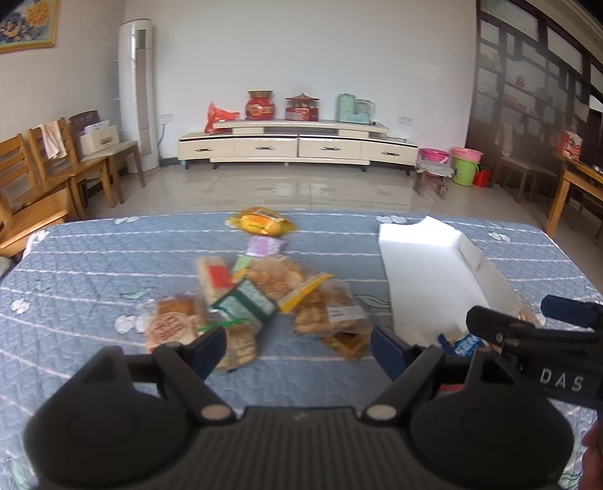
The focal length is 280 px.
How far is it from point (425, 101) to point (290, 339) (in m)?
2.81

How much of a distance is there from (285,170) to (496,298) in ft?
7.51

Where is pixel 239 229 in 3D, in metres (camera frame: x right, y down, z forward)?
(-0.105, -0.060, 0.485)

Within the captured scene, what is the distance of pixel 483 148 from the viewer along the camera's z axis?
240.1 centimetres

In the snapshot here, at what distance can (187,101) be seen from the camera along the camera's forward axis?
2208mm

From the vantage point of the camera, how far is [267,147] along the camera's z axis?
89.80 inches

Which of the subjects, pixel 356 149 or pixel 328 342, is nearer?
pixel 328 342

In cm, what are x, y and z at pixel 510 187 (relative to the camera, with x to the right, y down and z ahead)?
(249.1, -90.2, 254.5)

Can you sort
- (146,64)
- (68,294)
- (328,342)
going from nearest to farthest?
(328,342) < (68,294) < (146,64)

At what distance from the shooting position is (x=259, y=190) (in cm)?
198.2

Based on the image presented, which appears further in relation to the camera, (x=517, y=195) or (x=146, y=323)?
(x=517, y=195)

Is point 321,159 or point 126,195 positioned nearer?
point 126,195

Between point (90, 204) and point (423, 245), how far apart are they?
236.3 centimetres

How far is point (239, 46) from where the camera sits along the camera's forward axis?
1.93m

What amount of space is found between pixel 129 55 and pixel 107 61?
10.43 inches

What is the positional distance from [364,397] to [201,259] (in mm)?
259

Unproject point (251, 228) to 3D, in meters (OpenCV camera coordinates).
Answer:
(-0.080, -0.057, 0.458)

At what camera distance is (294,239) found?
0.46 m

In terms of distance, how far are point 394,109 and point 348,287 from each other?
101.77 inches

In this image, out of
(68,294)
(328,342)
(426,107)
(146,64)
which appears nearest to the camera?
(328,342)

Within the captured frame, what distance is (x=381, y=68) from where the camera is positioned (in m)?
2.05

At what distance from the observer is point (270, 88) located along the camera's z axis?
2.18 metres

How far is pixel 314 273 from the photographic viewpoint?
1.052 feet
